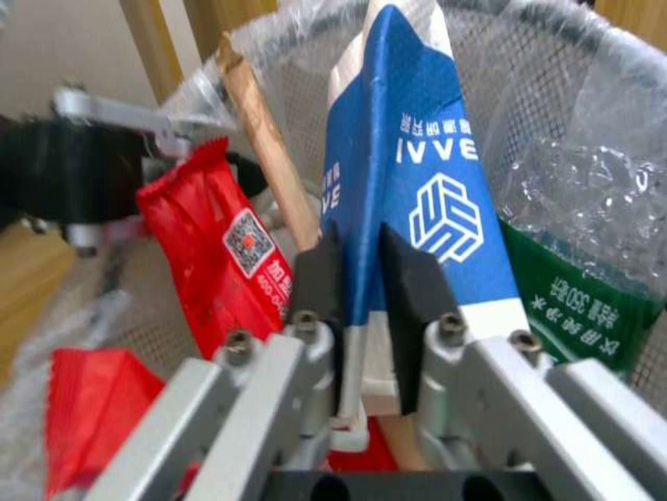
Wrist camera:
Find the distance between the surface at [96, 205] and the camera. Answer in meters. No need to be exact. 0.15
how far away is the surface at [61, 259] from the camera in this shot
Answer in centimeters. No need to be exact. 52
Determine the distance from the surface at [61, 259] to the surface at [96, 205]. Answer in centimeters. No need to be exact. 49
